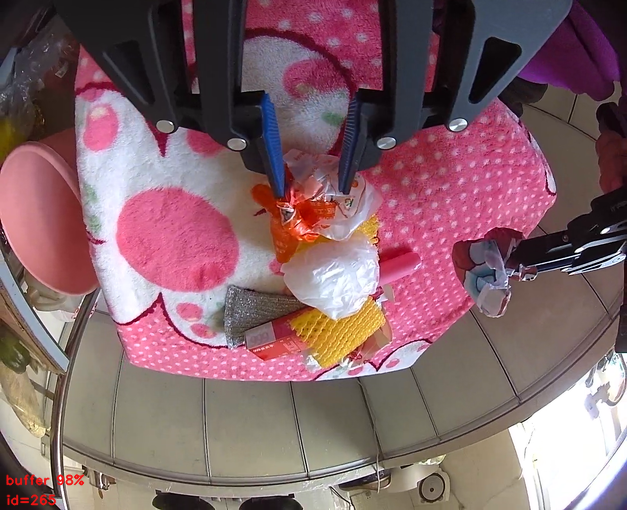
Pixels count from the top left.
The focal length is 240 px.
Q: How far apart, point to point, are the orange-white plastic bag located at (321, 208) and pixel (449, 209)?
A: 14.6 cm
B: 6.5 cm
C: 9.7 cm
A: A: 14.6 cm
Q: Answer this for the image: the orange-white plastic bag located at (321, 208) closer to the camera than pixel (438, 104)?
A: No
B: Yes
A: A: No
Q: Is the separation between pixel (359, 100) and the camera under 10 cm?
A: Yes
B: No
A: A: Yes
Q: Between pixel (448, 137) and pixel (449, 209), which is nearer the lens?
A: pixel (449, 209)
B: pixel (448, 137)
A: B: pixel (448, 137)
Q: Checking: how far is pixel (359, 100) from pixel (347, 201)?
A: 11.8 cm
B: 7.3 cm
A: B: 7.3 cm
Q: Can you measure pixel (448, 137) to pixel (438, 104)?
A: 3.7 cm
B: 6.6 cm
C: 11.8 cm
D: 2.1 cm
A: C: 11.8 cm
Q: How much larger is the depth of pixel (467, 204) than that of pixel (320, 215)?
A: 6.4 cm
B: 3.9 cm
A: A: 6.4 cm
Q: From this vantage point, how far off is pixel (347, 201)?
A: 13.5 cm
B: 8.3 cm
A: A: 13.5 cm
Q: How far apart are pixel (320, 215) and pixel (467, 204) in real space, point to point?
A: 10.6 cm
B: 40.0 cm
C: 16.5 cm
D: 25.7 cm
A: C: 16.5 cm
